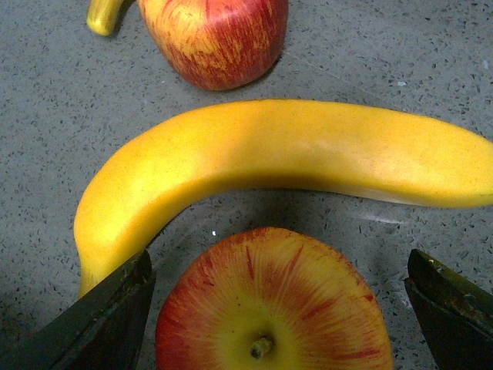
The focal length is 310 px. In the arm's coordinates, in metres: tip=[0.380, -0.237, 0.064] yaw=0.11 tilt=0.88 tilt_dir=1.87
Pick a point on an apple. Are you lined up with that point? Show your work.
Apple: at (269, 307)
Going straight down, the gripper lands at: (273, 254)
Offset right in the image ≈ 0.001 m
Offset up in the image ≈ -0.016 m
Image right, in the arm's axes = (cos(yaw), sin(yaw)) = (cos(0.11), sin(0.11)) = (0.994, 0.110)
Image up, in the arm's axes = (-sin(yaw), cos(yaw)) = (-0.110, 0.994)
Move = offset right * image right + offset up * image up = 0.001 * (0.994, 0.110) + (-0.016) * (-0.110, 0.994) = (0.003, -0.016) m
New position = tip + move = (0.380, -0.237) + (0.003, -0.016) = (0.383, -0.253) m
Length of the move = sqrt(0.003^2 + (-0.016)^2) = 0.016 m
Lined up (within 0.02 m)? 0.016 < 0.02, so yes
